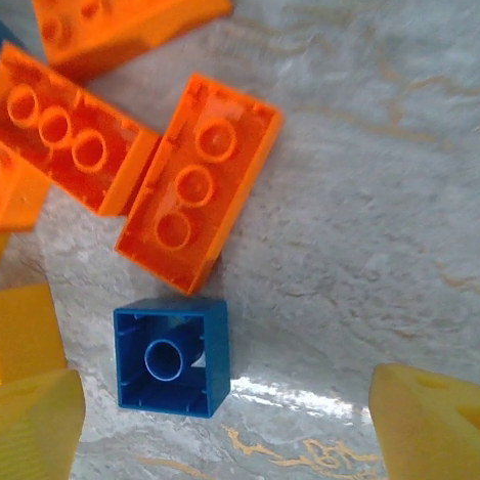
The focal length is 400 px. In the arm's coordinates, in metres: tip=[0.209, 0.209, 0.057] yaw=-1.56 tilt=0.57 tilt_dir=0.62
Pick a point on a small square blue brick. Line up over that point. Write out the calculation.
Small square blue brick: at (170, 357)
Spot straight below the gripper: (270, 341)
Offset right in the image ≈ -0.030 m
Offset up in the image ≈ -0.004 m
Image right, in the arm's axes = (cos(yaw), sin(yaw)) = (cos(-1.56), sin(-1.56)) = (0.011, -1.000)
Image up, in the arm's axes = (-sin(yaw), cos(yaw)) = (1.000, 0.011)
Move = offset right · image right + offset up · image up = -0.030 · (0.011, -1.000) + (-0.004) · (1.000, 0.011) = (-0.004, 0.030) m
New position = tip + move = (0.209, 0.209) + (-0.004, 0.030) = (0.205, 0.239) m
Length of the move = √((-0.004)² + 0.030²) = 0.030 m
Lined up to begin with (within 0.02 m)? 0.030 ≥ 0.02, so no
